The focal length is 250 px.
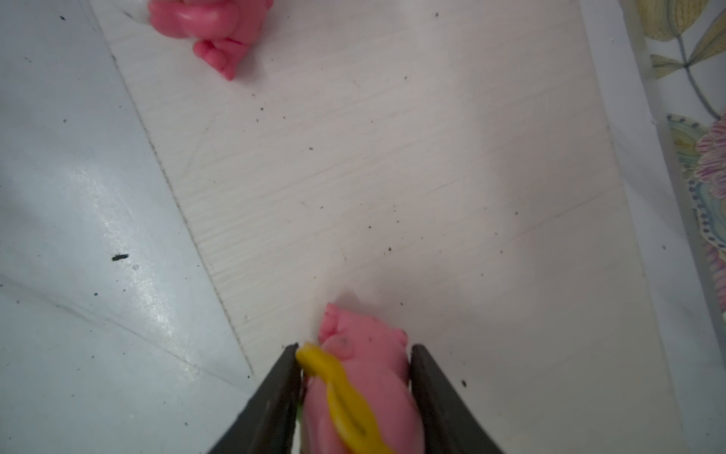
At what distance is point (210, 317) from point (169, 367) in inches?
1.52

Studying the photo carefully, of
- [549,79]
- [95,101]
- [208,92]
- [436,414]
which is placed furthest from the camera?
[95,101]

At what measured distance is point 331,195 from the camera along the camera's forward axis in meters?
0.106

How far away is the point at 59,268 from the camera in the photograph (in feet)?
0.492

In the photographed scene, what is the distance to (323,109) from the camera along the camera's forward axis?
104 mm

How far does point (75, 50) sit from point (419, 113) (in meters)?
0.197

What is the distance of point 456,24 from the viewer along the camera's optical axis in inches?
4.34

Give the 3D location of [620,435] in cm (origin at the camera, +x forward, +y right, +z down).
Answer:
(13.8, 14.5, 11.2)

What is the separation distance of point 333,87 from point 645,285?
7.33 inches

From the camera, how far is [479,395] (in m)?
0.123

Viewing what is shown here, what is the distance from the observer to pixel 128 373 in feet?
0.522

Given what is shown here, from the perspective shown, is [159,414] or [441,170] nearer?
[441,170]

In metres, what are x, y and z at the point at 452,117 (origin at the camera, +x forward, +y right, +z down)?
(0.112, 0.044, -0.040)

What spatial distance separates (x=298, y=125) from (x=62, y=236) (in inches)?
6.42

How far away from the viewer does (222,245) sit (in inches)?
4.00

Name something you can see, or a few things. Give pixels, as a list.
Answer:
- yellow-petalled toy (362, 393)

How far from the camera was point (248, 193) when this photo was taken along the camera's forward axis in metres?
0.102

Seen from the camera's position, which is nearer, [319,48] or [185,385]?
[319,48]
